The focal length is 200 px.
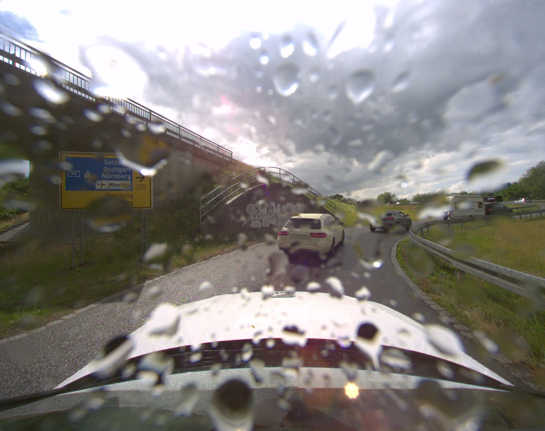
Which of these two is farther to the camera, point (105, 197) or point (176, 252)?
point (176, 252)

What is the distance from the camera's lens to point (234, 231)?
10501 mm

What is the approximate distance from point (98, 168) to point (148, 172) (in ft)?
4.79

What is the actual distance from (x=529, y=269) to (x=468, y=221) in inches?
582

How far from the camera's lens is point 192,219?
10.6 metres

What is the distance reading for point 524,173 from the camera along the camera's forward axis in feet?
196

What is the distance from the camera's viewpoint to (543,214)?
1956 cm

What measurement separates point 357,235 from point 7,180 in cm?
9077

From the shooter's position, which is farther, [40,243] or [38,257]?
[40,243]

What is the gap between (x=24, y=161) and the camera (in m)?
13.7

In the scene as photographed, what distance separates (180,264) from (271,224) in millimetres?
9221

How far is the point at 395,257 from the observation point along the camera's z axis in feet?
22.6

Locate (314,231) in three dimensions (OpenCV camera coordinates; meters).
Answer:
(1.19, 0.52, 6.35)

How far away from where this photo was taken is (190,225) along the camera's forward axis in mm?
10112

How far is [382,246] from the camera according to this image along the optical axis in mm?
8802

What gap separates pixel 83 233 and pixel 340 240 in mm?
14227

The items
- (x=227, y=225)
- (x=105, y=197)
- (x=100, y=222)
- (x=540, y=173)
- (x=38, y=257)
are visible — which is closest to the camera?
(x=105, y=197)

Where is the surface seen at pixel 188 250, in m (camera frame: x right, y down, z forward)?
(-3.50, 1.42, 8.08)

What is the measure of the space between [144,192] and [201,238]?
320 cm

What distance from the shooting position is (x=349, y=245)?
912cm

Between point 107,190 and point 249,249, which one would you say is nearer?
point 107,190

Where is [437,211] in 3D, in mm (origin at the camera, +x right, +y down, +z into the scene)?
(16479, -247, 20857)

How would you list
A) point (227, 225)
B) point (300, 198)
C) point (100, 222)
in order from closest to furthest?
1. point (227, 225)
2. point (100, 222)
3. point (300, 198)
